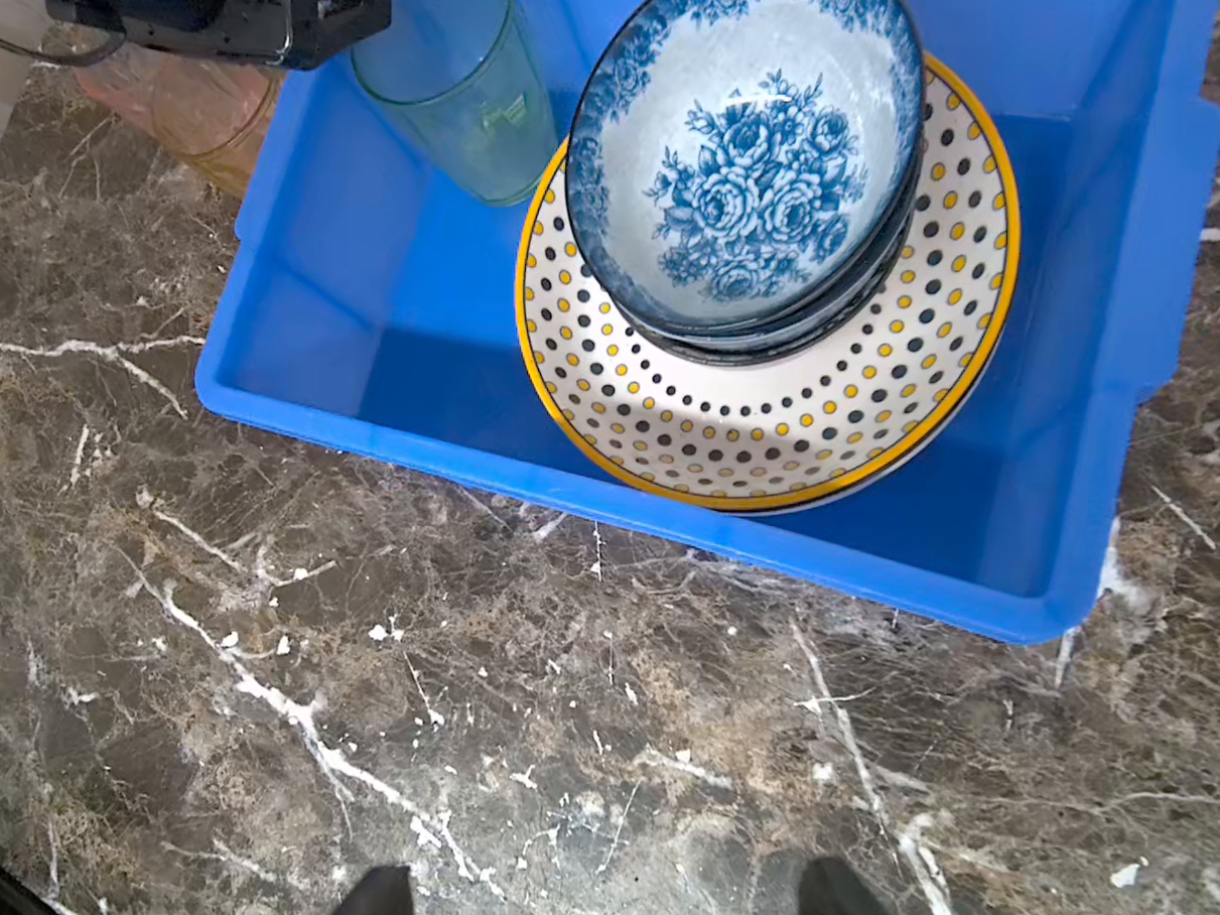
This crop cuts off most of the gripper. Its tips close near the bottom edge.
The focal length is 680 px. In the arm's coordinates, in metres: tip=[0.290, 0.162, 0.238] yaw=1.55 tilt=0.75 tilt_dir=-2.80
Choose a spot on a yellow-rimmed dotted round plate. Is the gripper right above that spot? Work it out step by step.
Yellow-rimmed dotted round plate: at (771, 435)
Going straight down, the gripper lands at: (753, 744)
Error right in the picture ≈ 0.016 m
Error up in the picture ≈ 0.121 m
Picture right, in the arm's axes = (cos(yaw), sin(yaw)) = (cos(1.55), sin(1.55)) = (0.021, 1.000)
Picture up, in the arm's axes = (-sin(yaw), cos(yaw)) = (-1.000, 0.021)
Move = error right × picture right + error up × picture up = 0.016 × (0.021, 1.000) + 0.121 × (-1.000, 0.021) = (-0.121, 0.019) m
New position = tip + move = (0.290, 0.162) + (-0.121, 0.019) = (0.169, 0.181) m
Distance to move = √((-0.121)² + 0.019²) = 0.122 m
Lined up (within 0.02 m)? 0.122 ≥ 0.02, so no
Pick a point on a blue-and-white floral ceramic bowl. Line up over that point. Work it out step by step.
Blue-and-white floral ceramic bowl: at (743, 154)
Going straight down, the gripper lands at: (753, 744)
Error right in the picture ≈ 0.015 m
Error up in the picture ≈ 0.212 m
Picture right, in the arm's axes = (cos(yaw), sin(yaw)) = (cos(1.55), sin(1.55)) = (0.021, 1.000)
Picture up, in the arm's axes = (-sin(yaw), cos(yaw)) = (-1.000, 0.021)
Move = error right × picture right + error up × picture up = 0.015 × (0.021, 1.000) + 0.212 × (-1.000, 0.021) = (-0.212, 0.019) m
New position = tip + move = (0.290, 0.162) + (-0.212, 0.019) = (0.078, 0.181) m
Distance to move = √((-0.212)² + 0.019²) = 0.213 m
Lined up before moving (within 0.02 m)? 0.213 ≥ 0.02, so no
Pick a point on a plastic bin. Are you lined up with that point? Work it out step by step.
Plastic bin: at (361, 352)
Going straight down, the gripper lands at: (753, 744)
Error right in the picture ≈ -0.210 m
Error up in the picture ≈ 0.197 m
Picture right, in the arm's axes = (cos(yaw), sin(yaw)) = (cos(1.55), sin(1.55)) = (0.021, 1.000)
Picture up, in the arm's axes = (-sin(yaw), cos(yaw)) = (-1.000, 0.021)
Move = error right × picture right + error up × picture up = -0.210 × (0.021, 1.000) + 0.197 × (-1.000, 0.021) = (-0.201, -0.206) m
New position = tip + move = (0.290, 0.162) + (-0.201, -0.206) = (0.089, -0.044) m
Distance to move = √((-0.201)² + (-0.206)²) = 0.288 m
Lined up (within 0.02 m)? 0.288 ≥ 0.02, so no
